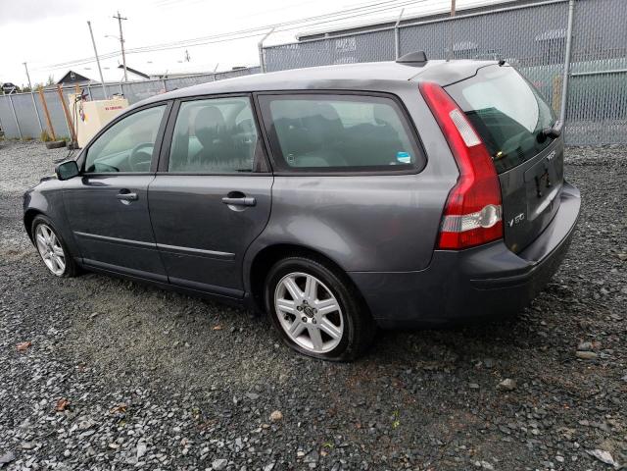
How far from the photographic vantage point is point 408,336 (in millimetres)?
3170

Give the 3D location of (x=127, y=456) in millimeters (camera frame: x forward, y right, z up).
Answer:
(2418, -886, -1054)

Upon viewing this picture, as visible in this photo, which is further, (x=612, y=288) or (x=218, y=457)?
(x=612, y=288)

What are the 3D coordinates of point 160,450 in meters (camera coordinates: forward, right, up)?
(2.43, -0.74, -1.03)

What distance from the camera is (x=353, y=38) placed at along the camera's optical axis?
31.4 ft

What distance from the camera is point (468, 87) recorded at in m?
2.65

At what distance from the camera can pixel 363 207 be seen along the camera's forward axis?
2.50 meters

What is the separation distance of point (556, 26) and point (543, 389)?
23.2ft

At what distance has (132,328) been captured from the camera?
368cm

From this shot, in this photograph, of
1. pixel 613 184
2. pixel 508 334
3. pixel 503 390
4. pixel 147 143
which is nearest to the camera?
pixel 503 390

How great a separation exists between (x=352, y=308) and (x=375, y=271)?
299 millimetres

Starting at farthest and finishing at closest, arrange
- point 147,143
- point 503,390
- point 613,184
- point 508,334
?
point 613,184, point 147,143, point 508,334, point 503,390

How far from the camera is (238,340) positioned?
3.38 m

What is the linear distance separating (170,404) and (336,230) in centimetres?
132

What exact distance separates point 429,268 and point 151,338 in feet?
6.83

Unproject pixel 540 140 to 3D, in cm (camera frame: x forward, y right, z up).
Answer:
(288, 129, 54)

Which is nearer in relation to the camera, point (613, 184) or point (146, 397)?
point (146, 397)

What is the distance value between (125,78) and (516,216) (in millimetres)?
40248

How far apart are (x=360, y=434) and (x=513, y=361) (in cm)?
100

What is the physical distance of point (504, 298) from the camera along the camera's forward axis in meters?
2.45

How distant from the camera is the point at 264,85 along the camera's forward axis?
3014 mm

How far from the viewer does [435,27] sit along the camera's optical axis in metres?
8.74

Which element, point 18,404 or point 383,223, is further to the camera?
point 18,404
